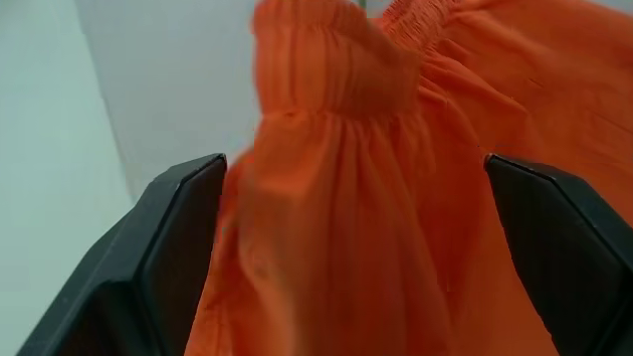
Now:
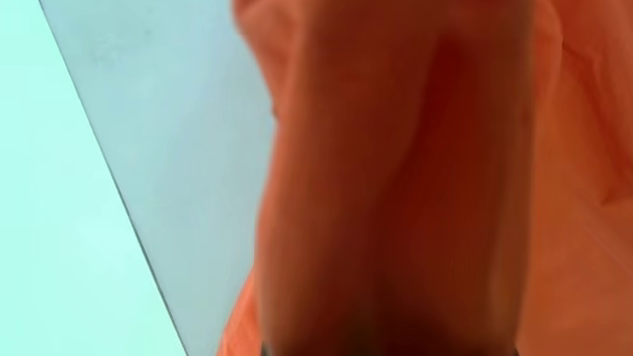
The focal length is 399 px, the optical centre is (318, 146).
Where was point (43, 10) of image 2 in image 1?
[107, 111]
